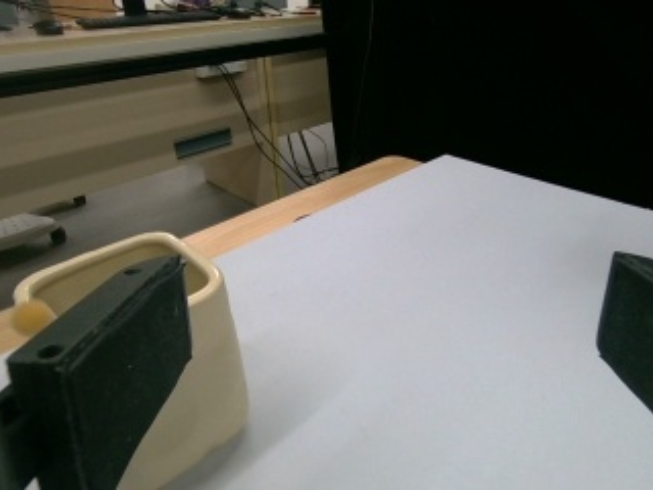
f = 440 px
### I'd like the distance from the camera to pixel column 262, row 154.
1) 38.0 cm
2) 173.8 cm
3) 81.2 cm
2) 173.8 cm

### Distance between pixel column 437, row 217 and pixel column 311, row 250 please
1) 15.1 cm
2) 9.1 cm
1) 15.1 cm

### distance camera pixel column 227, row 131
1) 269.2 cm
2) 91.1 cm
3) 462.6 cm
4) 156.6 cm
4) 156.6 cm

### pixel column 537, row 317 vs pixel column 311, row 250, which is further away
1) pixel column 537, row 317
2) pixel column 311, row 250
2) pixel column 311, row 250

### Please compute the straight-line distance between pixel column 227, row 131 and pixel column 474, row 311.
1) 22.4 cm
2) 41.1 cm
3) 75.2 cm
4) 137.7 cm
4) 137.7 cm

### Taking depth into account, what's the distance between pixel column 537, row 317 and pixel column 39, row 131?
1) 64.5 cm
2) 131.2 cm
2) 131.2 cm

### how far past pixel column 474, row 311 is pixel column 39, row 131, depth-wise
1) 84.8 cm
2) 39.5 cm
1) 84.8 cm

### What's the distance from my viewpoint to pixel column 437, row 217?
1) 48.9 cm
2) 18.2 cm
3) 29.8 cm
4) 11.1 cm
1) 48.9 cm

